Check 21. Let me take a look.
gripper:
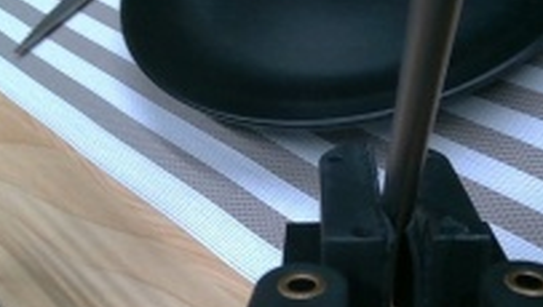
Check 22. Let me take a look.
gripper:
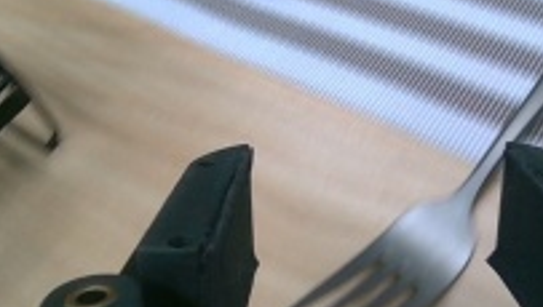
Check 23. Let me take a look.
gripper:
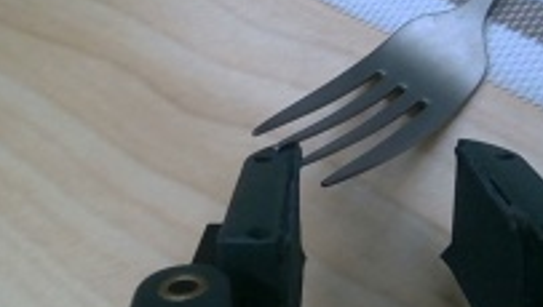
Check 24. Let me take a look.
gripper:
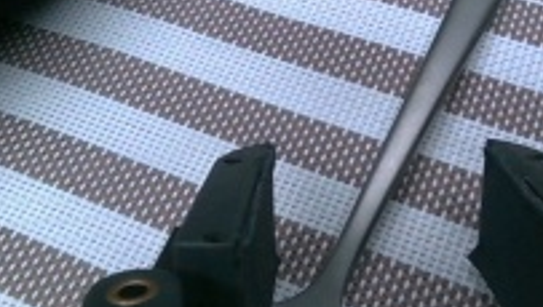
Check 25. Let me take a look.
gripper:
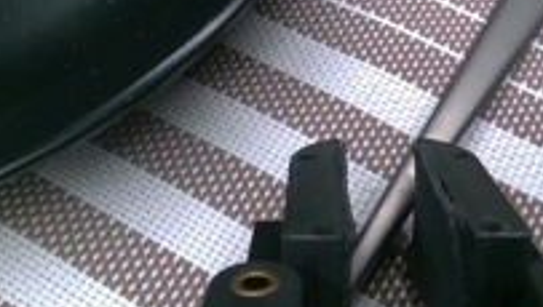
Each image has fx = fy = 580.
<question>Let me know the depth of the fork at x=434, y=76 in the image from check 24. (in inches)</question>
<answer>It's about 4.7 inches away.</answer>
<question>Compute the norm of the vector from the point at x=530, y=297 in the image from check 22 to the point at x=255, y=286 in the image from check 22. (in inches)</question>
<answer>Around 3.7 inches.</answer>
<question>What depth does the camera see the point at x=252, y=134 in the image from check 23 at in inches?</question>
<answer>Close to 5.2 inches.</answer>
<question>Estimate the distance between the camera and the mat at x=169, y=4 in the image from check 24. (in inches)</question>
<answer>The camera is 5.6 inches from the mat at x=169, y=4 in the image from check 24.</answer>
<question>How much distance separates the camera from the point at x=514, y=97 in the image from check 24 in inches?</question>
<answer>That's 4.7 inches.</answer>
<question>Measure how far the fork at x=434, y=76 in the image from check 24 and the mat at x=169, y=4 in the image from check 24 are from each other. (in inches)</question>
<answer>It comes to 2.6 inches.</answer>
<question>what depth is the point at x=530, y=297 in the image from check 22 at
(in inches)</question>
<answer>It's about 3.4 inches away.</answer>
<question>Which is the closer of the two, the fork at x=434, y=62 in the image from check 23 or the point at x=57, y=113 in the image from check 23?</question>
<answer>The fork at x=434, y=62 in the image from check 23 is in front.</answer>
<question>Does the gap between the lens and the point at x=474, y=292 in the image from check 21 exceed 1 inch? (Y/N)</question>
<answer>Y</answer>
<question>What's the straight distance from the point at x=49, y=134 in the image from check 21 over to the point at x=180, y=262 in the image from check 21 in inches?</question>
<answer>I get 4.1 inches.</answer>
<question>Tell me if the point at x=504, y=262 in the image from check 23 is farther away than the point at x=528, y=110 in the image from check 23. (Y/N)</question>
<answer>N</answer>
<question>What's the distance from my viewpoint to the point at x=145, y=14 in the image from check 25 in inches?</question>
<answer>Its depth is about 4.6 inches.</answer>
